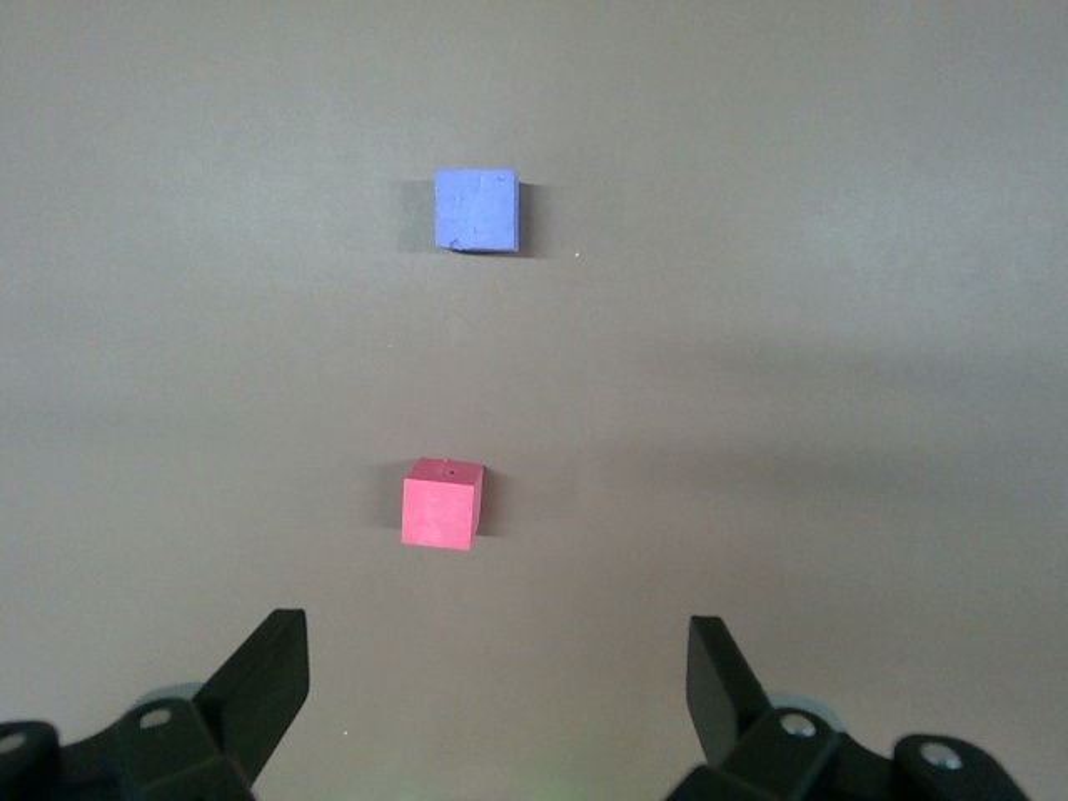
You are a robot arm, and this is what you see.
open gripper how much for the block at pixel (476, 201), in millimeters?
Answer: Around 63 mm
